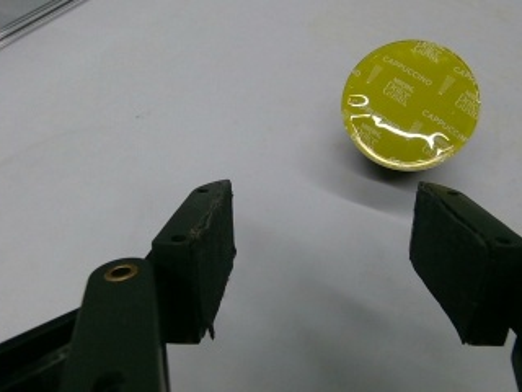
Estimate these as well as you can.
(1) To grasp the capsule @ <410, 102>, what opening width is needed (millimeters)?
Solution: approx. 54 millimeters
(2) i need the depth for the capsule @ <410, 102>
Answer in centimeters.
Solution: approx. 13.8 centimeters
